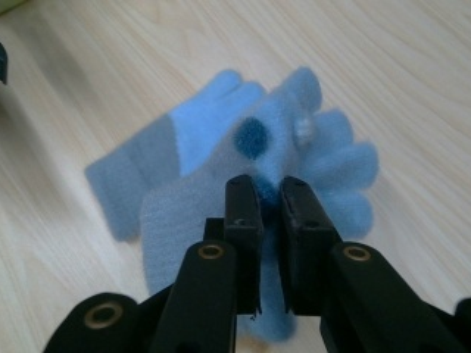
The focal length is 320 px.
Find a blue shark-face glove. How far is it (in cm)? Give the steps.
Position in the image: (171, 147)
Edges: (103, 210), (234, 70)
Size in pixels = √((234 - 103)² + (210 - 70)²) = 192 px
Real size ≈ 12.9 cm
Depth = focal length × real size / size in pixels = 320 × 12.9 / 192 = 21.5 cm
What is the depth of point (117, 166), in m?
0.199
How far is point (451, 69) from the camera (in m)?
0.229
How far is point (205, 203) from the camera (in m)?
0.104
